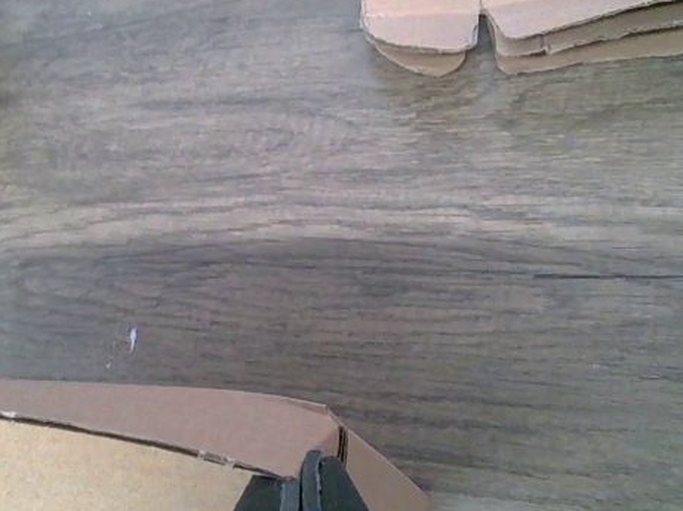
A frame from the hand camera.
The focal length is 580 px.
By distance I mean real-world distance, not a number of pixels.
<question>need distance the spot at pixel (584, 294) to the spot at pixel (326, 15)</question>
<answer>8.2 inches.</answer>
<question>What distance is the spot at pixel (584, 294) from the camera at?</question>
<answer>9.3 inches.</answer>
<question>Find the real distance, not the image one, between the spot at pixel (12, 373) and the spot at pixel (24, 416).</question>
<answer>8.2 inches.</answer>
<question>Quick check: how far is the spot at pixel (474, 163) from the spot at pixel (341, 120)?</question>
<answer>2.9 inches.</answer>
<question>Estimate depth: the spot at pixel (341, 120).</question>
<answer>11.9 inches.</answer>
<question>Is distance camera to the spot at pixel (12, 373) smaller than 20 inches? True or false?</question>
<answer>True.</answer>
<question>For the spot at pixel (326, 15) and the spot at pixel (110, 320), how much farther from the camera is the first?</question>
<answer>1.9 inches.</answer>
